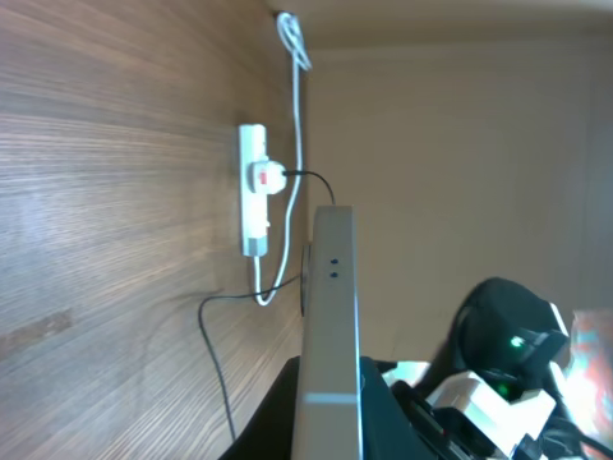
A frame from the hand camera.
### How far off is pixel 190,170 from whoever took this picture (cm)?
The depth is 49.3 cm.

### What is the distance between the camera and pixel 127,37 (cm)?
I'd say 38.1 cm.

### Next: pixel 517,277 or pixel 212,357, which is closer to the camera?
Pixel 212,357.

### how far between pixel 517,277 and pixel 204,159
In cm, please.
Around 78.7 cm.

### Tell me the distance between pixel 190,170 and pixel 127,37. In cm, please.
Somewhere around 15.5 cm.

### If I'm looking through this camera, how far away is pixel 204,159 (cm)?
52.6 cm, roughly.

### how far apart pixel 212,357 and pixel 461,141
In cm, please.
Approximately 71.4 cm.

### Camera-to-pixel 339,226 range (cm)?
I'd say 10.2 cm.

